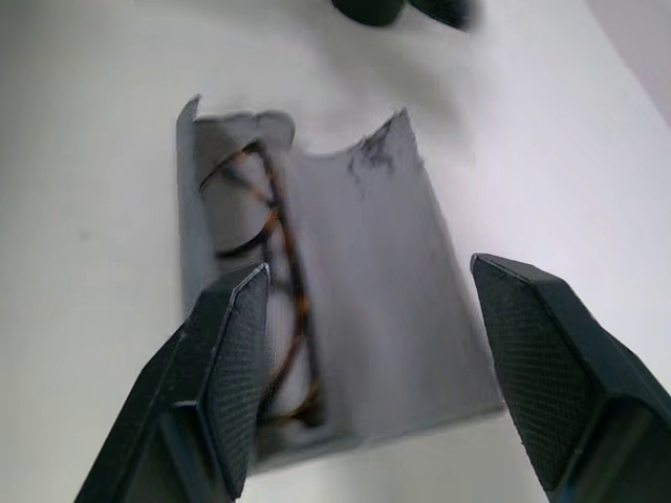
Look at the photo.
I'd like the distance from the camera to point x=327, y=172. Measure in cm.
approx. 23.4 cm

Estimate the distance between the camera and point x=506, y=311. Measure in cm.
approx. 8.5 cm

What is the depth value of point x=237, y=446? Measure in cm.
approx. 7.2 cm

camera to point x=312, y=369 distance pls
Measure in cm.
approx. 16.9 cm

Determine whether point x=304, y=343 or point x=576, y=435 is closer to the camera.
point x=576, y=435

